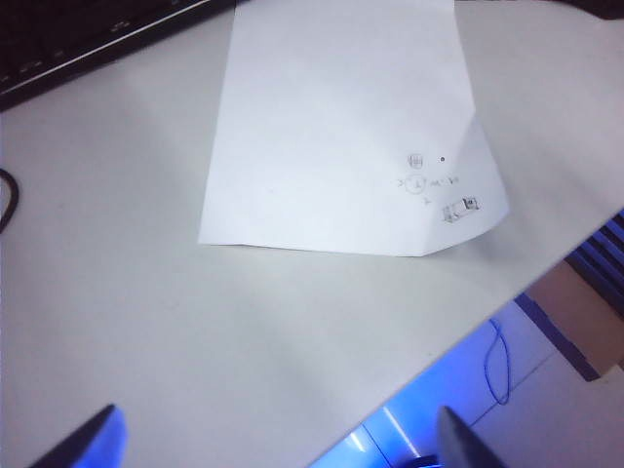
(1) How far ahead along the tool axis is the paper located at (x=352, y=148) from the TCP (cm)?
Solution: 25.5
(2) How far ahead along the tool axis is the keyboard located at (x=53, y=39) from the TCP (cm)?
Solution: 26.7
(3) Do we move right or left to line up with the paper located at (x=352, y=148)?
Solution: right
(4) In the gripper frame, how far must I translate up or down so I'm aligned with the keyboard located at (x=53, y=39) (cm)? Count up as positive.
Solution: 4.9
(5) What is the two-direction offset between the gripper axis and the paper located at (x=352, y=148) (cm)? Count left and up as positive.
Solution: (-3.1, -2.4)
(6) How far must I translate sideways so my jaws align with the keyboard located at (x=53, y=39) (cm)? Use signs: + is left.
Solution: 17.8
